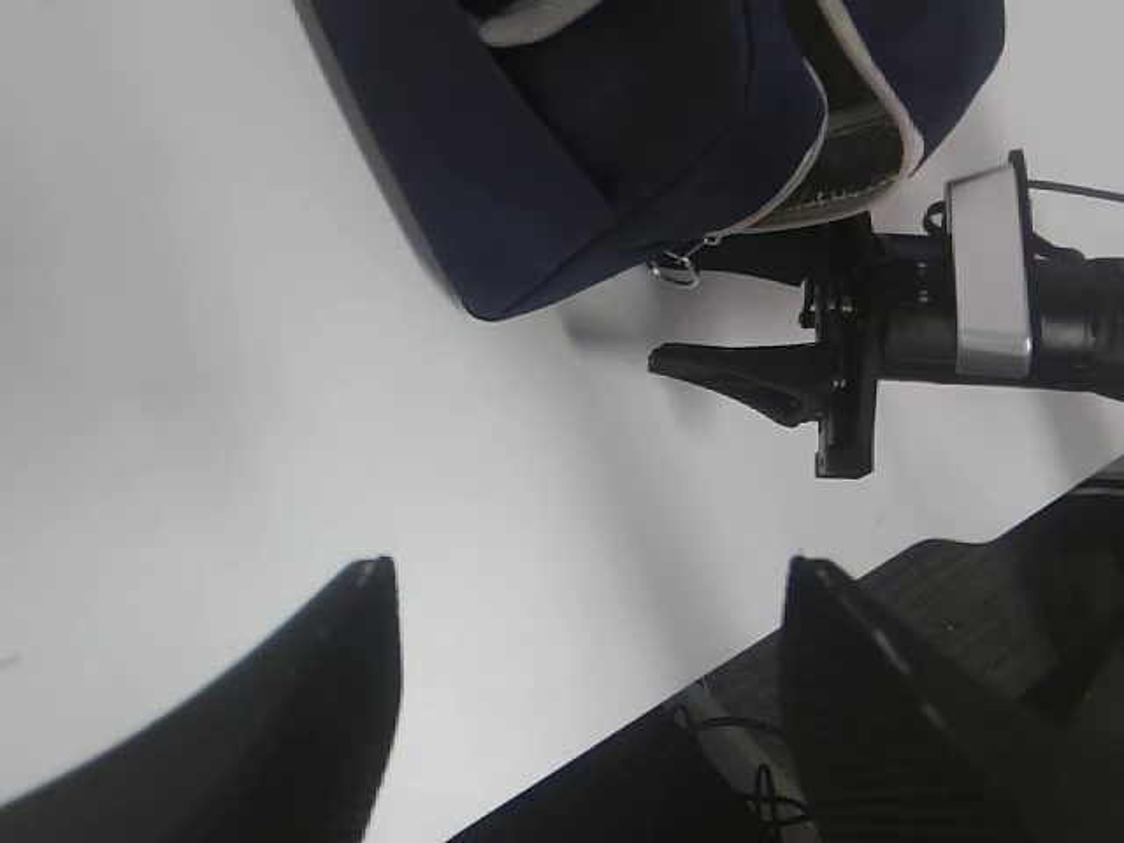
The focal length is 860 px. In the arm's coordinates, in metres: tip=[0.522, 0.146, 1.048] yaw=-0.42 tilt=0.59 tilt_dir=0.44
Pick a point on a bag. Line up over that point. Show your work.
Bag: pixel (555, 162)
Spot straight below the gripper: (313, 501)
Error right in the image ≈ 0.064 m
Error up in the image ≈ 0.125 m
Image right, in the arm's axes = (cos(yaw), sin(yaw)) = (cos(-0.42), sin(-0.42)) = (0.913, -0.408)
Image up, in the arm's axes = (-sin(yaw), cos(yaw)) = (0.408, 0.913)
Move = error right · image right + error up · image up = 0.064 · (0.913, -0.408) + 0.125 · (0.408, 0.913) = (0.109, 0.088) m
New position = tip + move = (0.522, 0.146) + (0.109, 0.088) = (0.631, 0.234) m
Distance to move = √(0.109² + 0.088²) = 0.140 m
Already lined up (within 0.02 m)? 0.140 ≥ 0.02, so no
